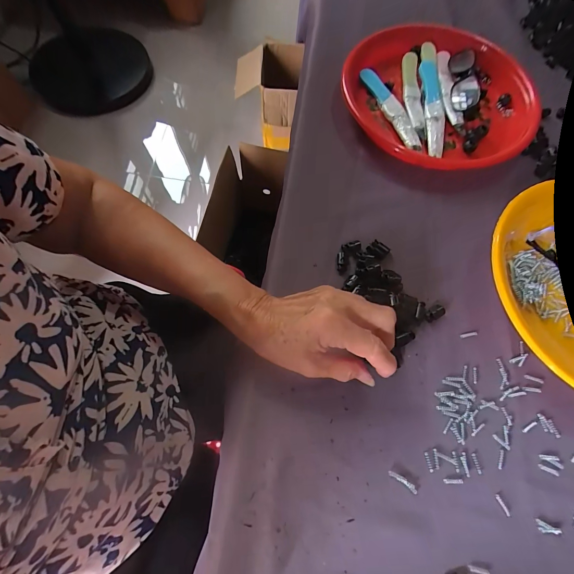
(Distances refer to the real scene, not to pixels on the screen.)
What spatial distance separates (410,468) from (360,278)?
17.9 cm

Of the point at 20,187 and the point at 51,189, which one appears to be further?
the point at 51,189

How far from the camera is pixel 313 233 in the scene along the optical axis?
0.334 meters

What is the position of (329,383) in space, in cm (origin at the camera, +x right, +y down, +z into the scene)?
(4.0, 9.1, 27.6)

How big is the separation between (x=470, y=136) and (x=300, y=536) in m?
0.482

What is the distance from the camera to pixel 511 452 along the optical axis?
0.262m

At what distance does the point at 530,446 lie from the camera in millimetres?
264

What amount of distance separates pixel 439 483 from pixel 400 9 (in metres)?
0.760

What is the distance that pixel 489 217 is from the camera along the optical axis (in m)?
0.349

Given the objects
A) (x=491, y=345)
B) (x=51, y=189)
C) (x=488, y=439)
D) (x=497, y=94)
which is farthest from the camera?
(x=497, y=94)

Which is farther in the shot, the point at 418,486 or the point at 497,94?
the point at 497,94

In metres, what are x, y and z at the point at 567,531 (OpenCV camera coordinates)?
(0.234, 0.203, 0.243)

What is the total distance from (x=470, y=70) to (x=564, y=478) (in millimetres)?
486

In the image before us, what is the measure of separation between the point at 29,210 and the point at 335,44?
1.809 ft

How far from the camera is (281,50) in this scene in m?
0.945

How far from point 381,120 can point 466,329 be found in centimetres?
29.4

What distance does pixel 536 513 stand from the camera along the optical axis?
0.806 feet

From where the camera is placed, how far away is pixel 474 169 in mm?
365

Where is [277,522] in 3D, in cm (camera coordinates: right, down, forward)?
(-0.8, 19.1, 23.7)

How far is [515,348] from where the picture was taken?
0.293 metres

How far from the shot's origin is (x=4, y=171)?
0.651 ft

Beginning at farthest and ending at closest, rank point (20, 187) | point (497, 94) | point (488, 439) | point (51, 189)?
point (497, 94)
point (488, 439)
point (51, 189)
point (20, 187)

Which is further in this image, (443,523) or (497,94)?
(497,94)
